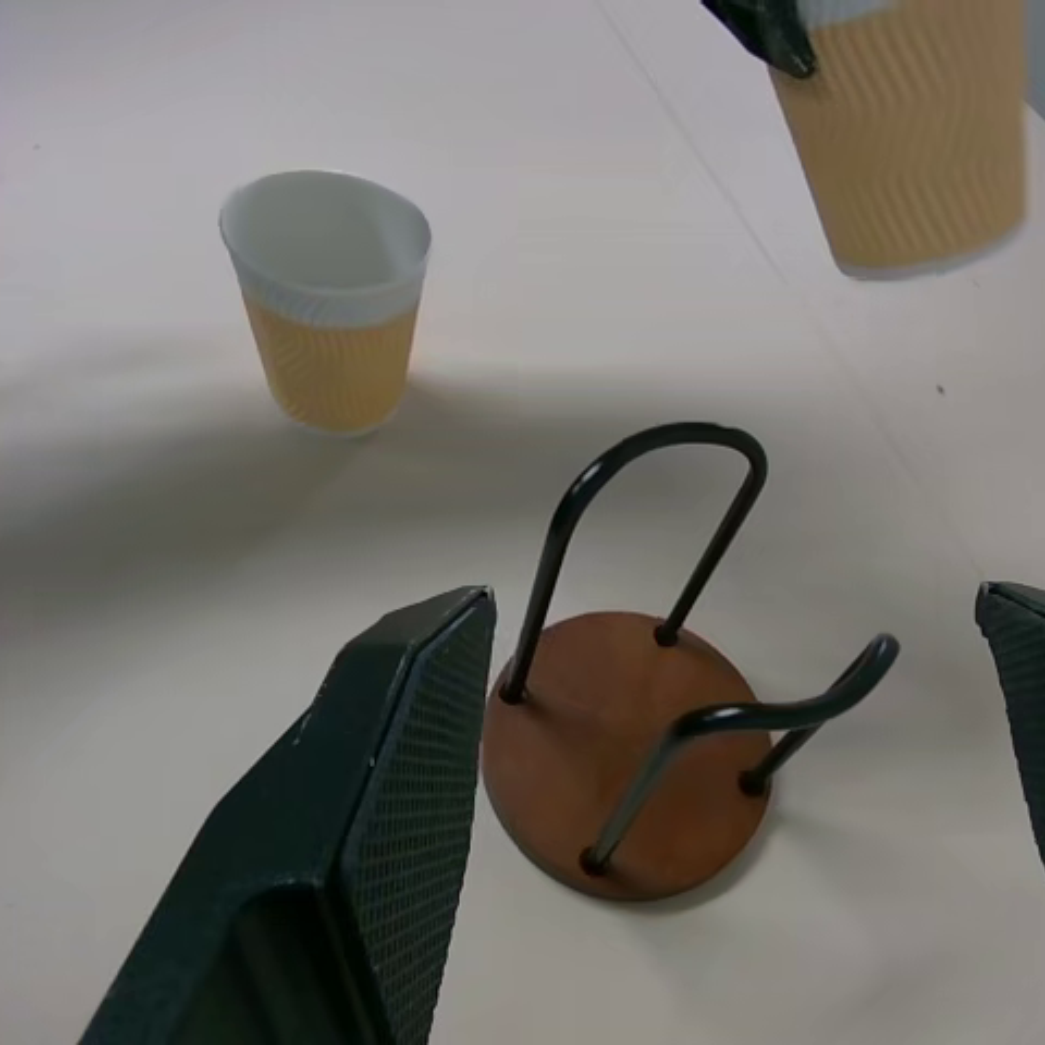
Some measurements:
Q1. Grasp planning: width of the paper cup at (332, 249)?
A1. Something like 59 millimetres.

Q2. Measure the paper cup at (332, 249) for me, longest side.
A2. About 96 millimetres, I think.

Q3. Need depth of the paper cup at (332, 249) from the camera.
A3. The paper cup at (332, 249) sits about 340 millimetres away.

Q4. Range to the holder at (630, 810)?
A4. Approximately 228 millimetres.

